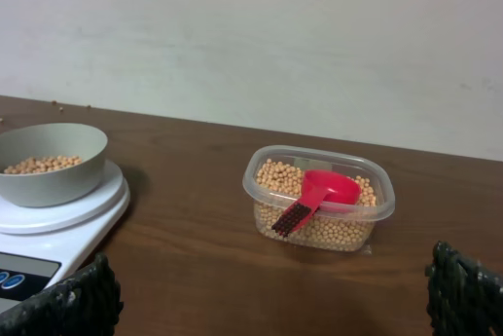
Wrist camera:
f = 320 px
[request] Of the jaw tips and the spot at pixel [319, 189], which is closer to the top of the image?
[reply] The spot at pixel [319, 189] is nearer the top of the image than the jaw tips.
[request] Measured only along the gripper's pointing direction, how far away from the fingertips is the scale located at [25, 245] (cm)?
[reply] It's 16.2 cm.
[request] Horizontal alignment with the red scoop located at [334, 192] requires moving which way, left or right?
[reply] The answer is right.
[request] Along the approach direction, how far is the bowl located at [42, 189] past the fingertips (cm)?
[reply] 18.4 cm more.
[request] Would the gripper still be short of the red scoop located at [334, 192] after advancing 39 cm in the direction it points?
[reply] no
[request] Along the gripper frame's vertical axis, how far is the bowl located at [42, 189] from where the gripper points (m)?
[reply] The gripper should go 0.065 m down.
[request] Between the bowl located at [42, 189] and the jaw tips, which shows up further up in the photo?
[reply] In the photo, the bowl located at [42, 189] appears further up.
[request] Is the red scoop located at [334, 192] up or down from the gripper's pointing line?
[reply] The gripper should go down.
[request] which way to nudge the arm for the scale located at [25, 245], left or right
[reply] Left, judging by the image.
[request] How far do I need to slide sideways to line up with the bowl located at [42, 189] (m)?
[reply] From here, 0.209 m left.
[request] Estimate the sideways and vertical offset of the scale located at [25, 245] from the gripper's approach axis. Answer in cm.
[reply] It's 22.4 cm left and 11.2 cm down.
